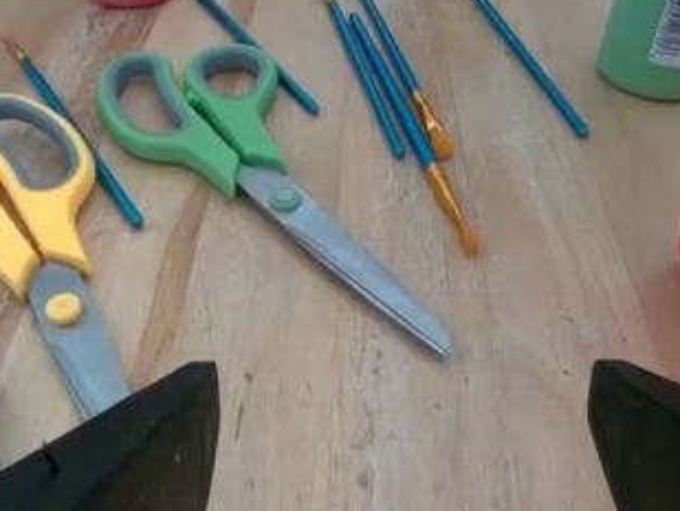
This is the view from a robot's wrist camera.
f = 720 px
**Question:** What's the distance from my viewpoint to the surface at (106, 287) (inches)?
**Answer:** 8.7

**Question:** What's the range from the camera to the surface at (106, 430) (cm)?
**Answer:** 8.0

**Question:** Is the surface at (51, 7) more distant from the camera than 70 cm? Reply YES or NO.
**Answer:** NO

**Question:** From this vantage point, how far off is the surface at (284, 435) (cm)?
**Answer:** 18.5

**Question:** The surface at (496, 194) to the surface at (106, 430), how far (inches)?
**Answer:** 7.9

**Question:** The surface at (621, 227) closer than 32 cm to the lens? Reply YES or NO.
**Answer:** YES

